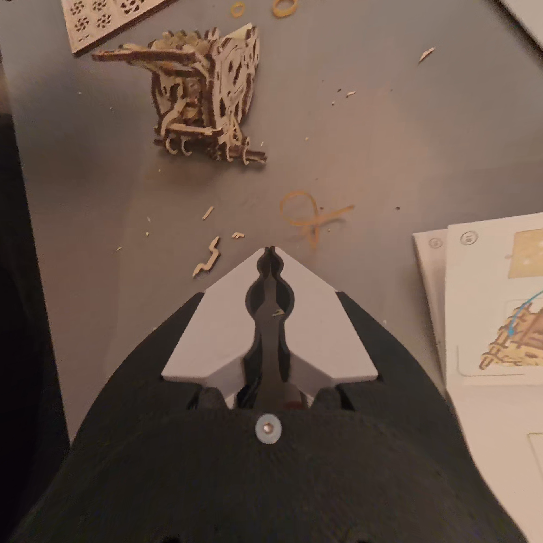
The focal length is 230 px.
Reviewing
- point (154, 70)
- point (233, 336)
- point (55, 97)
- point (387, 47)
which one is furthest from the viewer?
point (55, 97)

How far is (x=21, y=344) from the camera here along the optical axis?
0.601 feet

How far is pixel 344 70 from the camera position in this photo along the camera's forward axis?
0.544 ft

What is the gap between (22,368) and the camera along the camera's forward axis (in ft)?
0.587

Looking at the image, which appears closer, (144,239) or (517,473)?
(517,473)

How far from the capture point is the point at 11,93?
9.15 inches

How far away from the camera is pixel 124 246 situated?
0.179 m

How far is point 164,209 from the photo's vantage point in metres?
0.178

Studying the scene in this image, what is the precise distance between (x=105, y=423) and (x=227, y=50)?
18.6 centimetres

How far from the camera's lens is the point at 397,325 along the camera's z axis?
134 millimetres

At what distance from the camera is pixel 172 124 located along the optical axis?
0.492ft

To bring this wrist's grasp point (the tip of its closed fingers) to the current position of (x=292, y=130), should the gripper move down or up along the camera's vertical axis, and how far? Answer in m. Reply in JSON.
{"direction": "up", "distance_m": 0.088}

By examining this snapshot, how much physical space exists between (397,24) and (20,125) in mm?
342

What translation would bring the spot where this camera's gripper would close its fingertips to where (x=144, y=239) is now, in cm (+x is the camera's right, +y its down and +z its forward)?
(-9.9, -1.0, 2.4)

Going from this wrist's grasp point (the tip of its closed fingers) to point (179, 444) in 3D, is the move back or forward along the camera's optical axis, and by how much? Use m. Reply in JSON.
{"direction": "back", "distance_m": 0.106}

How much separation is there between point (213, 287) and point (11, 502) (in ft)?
0.776

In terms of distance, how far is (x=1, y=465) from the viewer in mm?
166

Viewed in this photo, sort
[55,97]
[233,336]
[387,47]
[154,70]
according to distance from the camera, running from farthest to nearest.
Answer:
1. [55,97]
2. [387,47]
3. [154,70]
4. [233,336]

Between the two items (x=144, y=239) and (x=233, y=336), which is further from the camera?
(x=144, y=239)

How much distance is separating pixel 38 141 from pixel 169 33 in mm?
185

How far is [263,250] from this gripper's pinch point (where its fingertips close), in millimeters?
28

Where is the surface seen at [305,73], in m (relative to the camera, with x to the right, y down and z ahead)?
(0.025, -0.149, 0.172)

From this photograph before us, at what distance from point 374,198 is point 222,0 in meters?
0.223

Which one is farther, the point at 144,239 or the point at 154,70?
the point at 144,239

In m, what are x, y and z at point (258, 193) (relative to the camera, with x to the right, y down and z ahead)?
(-0.009, -0.056, 0.164)

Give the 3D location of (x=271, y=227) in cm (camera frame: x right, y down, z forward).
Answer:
(0.0, -3.1, 15.9)

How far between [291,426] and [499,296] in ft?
0.404
